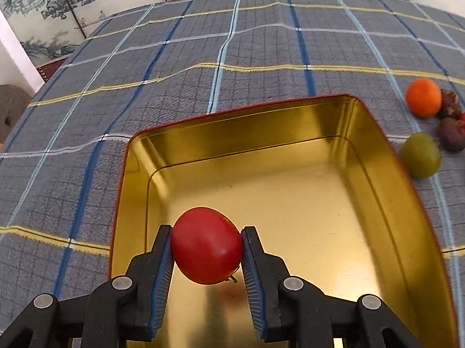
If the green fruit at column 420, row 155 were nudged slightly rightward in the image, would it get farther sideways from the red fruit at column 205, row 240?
yes
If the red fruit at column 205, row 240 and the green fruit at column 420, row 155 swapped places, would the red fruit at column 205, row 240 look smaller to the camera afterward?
yes
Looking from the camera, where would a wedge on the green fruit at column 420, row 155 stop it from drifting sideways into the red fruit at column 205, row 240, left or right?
left
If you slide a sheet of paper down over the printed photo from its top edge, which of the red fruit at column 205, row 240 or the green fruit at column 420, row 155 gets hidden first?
the green fruit
